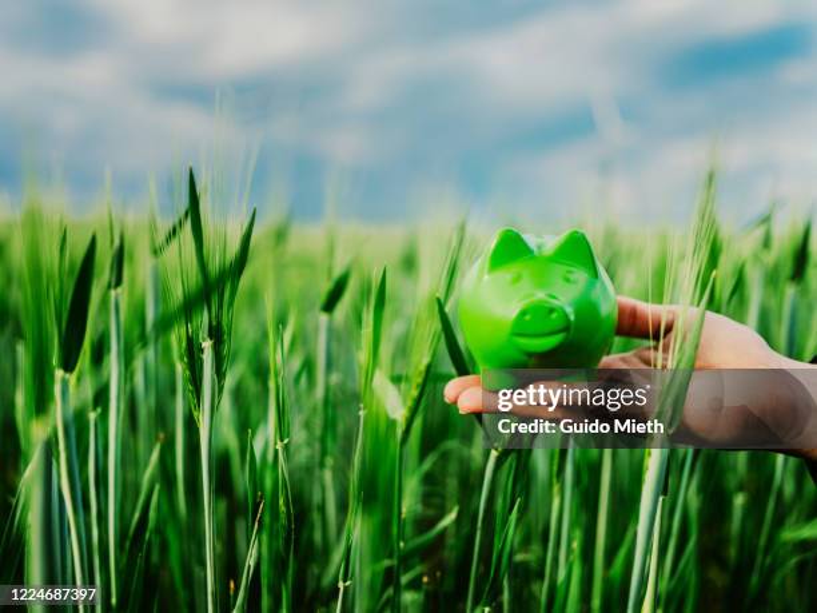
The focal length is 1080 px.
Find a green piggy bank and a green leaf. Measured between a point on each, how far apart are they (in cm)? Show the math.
Green piggy bank: at (538, 303), depth: about 59.4 cm
Green leaf: at (198, 233), depth: about 58.5 cm
Offset across the image: about 18.9 cm
Depth offset = 59.4 - 58.5 = 0.9 cm
Distance = sqrt(offset across the image^2 + depth offset^2) = sqrt(18.9^2 + 0.9^2) = 18.9 cm
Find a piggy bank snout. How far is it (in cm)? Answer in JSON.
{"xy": [541, 319], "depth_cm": 59.5}
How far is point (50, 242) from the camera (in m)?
0.614
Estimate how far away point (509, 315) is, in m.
0.605
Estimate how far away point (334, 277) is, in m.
0.731
